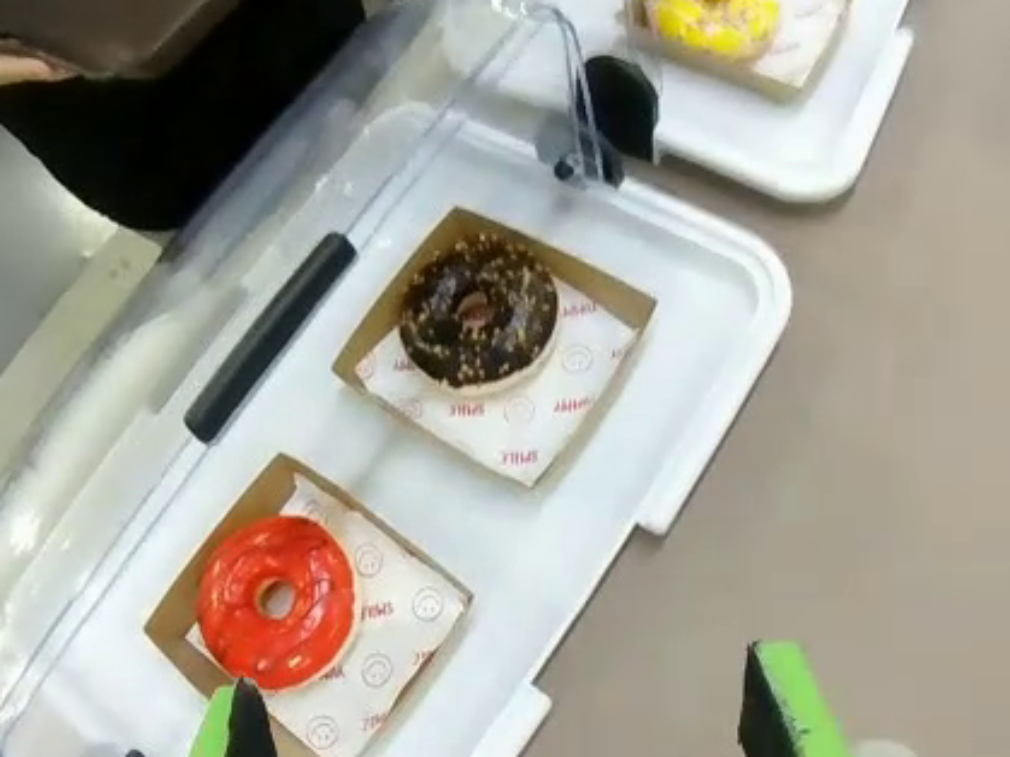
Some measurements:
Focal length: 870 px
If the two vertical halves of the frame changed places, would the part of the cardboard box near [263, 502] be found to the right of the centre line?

Yes.

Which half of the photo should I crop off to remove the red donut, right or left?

Left.

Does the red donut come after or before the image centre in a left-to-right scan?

Before.

